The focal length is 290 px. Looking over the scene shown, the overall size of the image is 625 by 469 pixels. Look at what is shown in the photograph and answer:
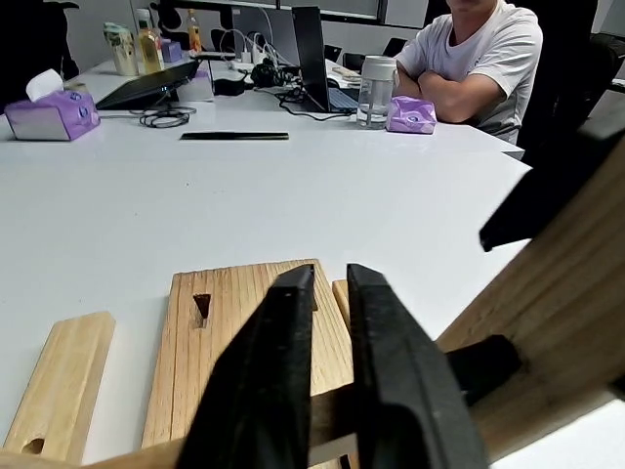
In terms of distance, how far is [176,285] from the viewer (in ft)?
0.820

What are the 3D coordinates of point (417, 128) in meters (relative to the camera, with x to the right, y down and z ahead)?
(0.241, -0.320, 0.758)

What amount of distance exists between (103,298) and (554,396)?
0.317 m

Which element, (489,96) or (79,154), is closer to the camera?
(79,154)

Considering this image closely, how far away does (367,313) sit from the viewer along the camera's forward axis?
0.072 metres

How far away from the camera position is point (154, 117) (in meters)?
0.696

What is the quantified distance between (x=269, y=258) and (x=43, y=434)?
214mm

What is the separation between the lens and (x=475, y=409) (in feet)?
0.287

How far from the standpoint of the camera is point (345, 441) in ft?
0.260

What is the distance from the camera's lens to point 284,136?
0.665 meters

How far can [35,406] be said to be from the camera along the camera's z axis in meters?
0.170

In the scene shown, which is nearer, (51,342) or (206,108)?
(51,342)

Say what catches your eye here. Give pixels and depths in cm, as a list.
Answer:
- thin crossbar (326, 426): 7.8 cm

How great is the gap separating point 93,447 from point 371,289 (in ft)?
0.660

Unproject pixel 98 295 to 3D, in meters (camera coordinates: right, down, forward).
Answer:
(-0.201, 0.037, 0.266)

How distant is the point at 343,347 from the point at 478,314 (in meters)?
0.129

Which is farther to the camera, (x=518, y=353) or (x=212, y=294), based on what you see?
(x=212, y=294)

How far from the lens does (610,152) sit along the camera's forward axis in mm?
72
